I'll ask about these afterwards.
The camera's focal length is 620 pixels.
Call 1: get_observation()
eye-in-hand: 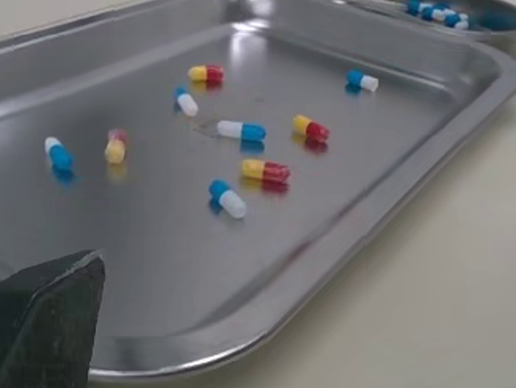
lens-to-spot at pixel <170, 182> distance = 250 millimetres
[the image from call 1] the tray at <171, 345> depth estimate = 147 millimetres
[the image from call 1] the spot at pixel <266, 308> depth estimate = 159 millimetres
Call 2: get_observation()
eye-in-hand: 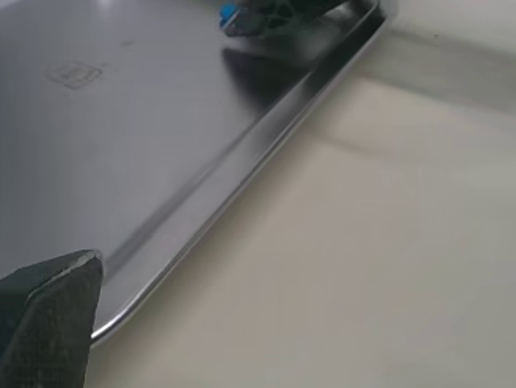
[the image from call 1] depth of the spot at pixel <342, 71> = 368 millimetres
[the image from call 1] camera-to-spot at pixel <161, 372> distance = 139 millimetres
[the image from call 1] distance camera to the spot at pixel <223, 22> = 408 millimetres
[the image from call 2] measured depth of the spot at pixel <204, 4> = 348 millimetres
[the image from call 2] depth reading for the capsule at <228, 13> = 325 millimetres
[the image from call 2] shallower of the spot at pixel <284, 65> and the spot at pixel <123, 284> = the spot at pixel <123, 284>
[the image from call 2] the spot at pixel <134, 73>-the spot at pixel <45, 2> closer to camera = the spot at pixel <134, 73>
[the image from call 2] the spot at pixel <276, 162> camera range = 235 millimetres
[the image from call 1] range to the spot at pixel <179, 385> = 161 millimetres
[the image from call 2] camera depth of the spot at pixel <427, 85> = 294 millimetres
